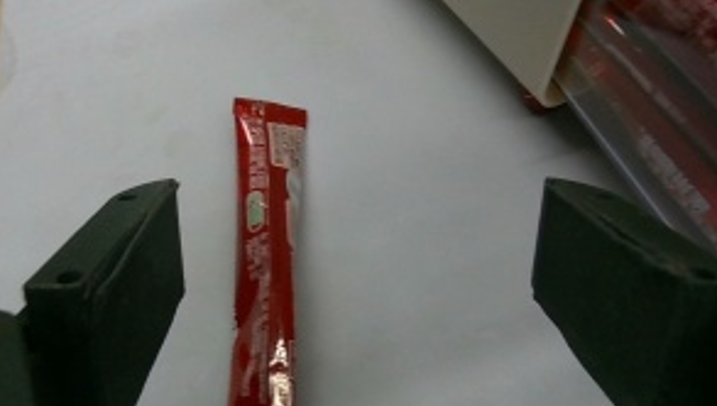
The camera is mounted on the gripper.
Would the spot at pixel (588,209) be more than 18 centimetres from the camera in this shot? True or false?

False.

How far into the scene is the spot at pixel (309,194), counting from the camera? Reply in plain English.

The estimated depth of the spot at pixel (309,194) from the camera is 17.3 centimetres.

What depth would a depth sensor at the camera report for the spot at pixel (431,284)? Reply in plain English.

From the lens, the spot at pixel (431,284) is about 15.5 centimetres away.

Quick one: depth of the spot at pixel (123,121)? Reply in plain English.

Measured from the camera, the spot at pixel (123,121) is 19.4 centimetres away.

